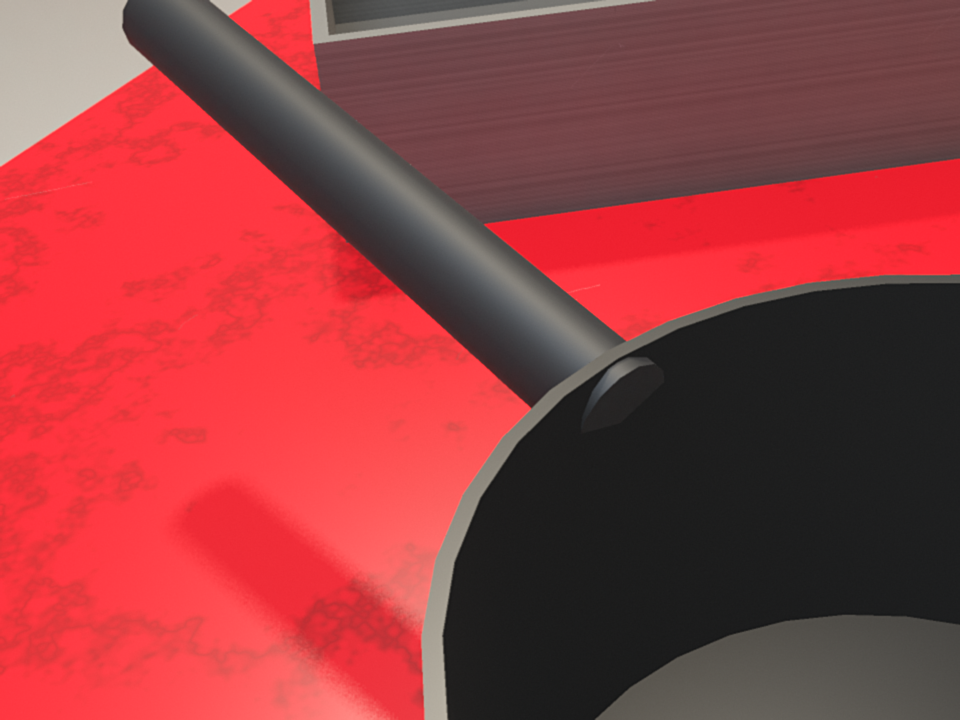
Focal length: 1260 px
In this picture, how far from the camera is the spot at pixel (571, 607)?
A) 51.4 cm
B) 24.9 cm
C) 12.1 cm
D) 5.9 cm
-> B
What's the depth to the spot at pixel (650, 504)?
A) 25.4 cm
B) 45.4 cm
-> A
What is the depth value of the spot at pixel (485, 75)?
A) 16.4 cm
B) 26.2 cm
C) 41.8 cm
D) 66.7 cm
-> C
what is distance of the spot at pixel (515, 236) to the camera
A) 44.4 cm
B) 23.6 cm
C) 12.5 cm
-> A
